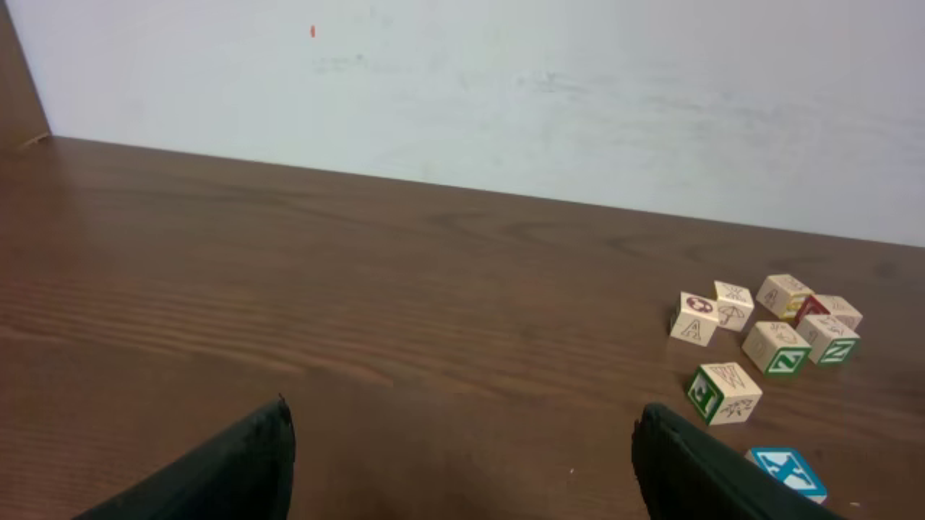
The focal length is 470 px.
<question>whats the distance to the red-faced cube at <812, 306> from the gripper fingers</question>
<answer>About 44.7cm</answer>
